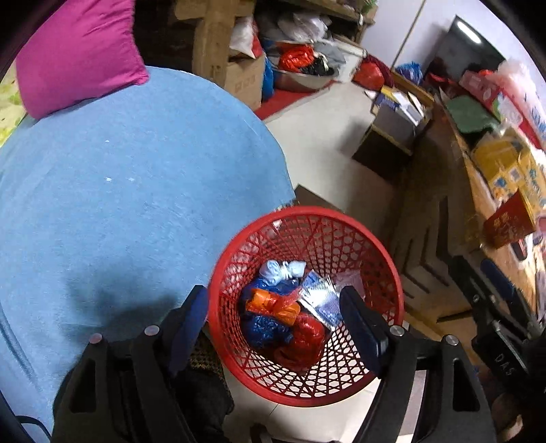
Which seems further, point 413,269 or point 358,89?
point 358,89

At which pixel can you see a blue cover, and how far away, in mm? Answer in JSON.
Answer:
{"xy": [119, 190], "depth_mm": 158}

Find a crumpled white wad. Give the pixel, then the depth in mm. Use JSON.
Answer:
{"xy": [281, 270], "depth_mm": 316}

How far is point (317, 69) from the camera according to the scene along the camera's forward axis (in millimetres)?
879

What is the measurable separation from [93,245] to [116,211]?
38 millimetres

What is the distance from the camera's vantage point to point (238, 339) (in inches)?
9.18

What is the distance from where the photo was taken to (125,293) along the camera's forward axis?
0.136 metres

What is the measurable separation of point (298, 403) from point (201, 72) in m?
0.670

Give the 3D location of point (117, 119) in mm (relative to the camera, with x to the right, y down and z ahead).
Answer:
(-206, -153, 189)

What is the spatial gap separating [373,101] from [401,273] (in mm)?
1504

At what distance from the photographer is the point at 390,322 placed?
0.231 meters

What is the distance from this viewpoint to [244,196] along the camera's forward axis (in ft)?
0.771

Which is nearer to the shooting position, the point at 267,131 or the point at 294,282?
the point at 267,131

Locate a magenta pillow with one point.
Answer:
[78,51]

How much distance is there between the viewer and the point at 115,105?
0.199 meters

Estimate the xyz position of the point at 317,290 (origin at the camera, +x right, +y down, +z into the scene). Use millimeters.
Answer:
(70, 88, 311)

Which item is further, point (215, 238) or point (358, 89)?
point (358, 89)

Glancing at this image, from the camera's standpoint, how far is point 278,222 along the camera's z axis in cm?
26.0

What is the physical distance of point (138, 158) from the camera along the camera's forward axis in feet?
0.576

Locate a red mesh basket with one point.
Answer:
[382,258]

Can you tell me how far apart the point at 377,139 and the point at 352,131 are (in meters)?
0.318
